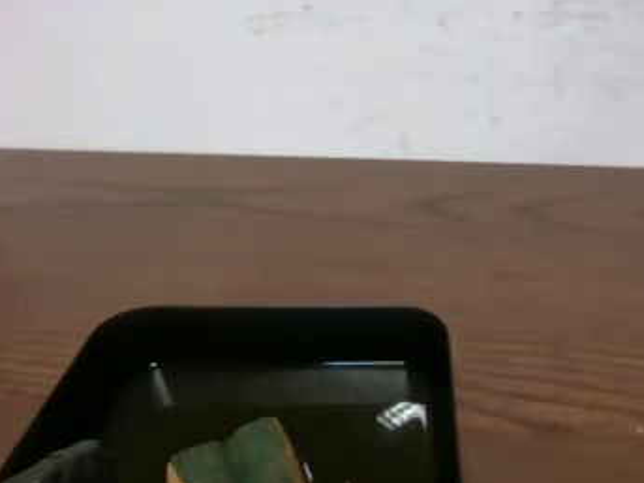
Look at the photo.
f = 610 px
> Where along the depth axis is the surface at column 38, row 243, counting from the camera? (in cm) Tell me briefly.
Somewhere near 51.2cm.
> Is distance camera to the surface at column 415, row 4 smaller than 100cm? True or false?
true
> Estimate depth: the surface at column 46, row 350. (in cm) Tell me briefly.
39.5cm from the camera.
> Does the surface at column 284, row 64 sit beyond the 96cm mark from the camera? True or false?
false
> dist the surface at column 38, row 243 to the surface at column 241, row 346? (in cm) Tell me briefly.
Roughly 24.3cm in a straight line.
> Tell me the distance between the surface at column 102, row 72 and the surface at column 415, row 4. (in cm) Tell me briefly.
30.4cm
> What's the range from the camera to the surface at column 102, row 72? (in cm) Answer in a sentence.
I'd estimate 61.4cm.
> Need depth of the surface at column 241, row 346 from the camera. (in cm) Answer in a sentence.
The depth is 35.3cm.
